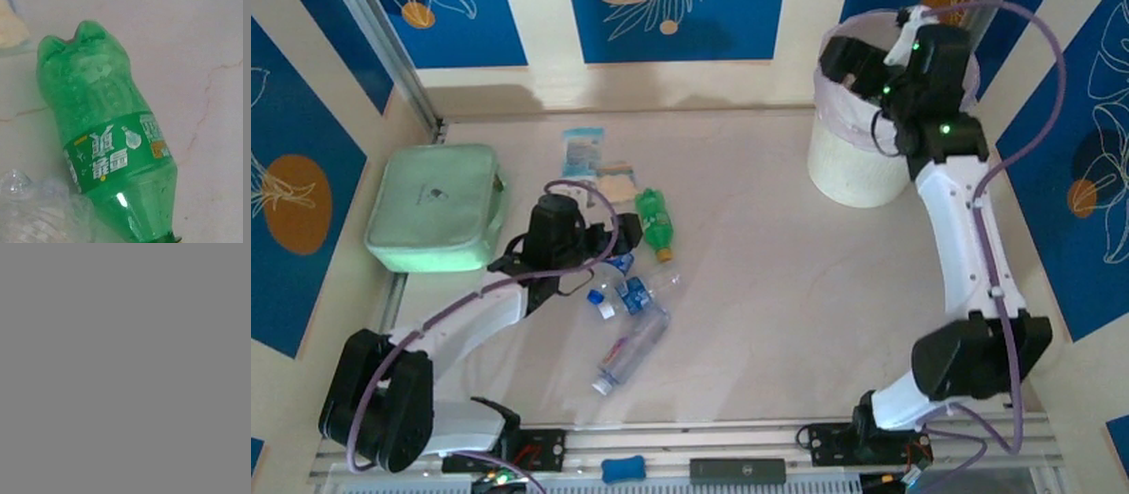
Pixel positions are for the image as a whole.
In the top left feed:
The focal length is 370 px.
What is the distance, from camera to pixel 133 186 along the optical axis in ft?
0.664

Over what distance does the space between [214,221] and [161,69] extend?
0.132 meters

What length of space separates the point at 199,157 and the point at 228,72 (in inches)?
4.13

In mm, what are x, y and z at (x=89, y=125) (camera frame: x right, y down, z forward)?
(-18, 2, 208)

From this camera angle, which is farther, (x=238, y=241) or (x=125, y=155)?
(x=238, y=241)

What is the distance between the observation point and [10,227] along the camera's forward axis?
6.44 inches

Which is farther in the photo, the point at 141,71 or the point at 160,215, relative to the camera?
the point at 141,71

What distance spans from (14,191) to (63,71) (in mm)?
78

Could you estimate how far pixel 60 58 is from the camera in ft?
0.730

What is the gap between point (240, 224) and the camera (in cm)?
29.5

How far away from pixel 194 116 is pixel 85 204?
0.160 m

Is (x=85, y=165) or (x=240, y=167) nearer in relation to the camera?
(x=85, y=165)

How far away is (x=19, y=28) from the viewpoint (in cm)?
26.4

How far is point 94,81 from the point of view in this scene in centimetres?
21.7

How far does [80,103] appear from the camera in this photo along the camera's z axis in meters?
0.215

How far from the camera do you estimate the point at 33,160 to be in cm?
23.7

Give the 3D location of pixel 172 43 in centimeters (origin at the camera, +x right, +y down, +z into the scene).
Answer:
(4.6, -7.0, 34.3)
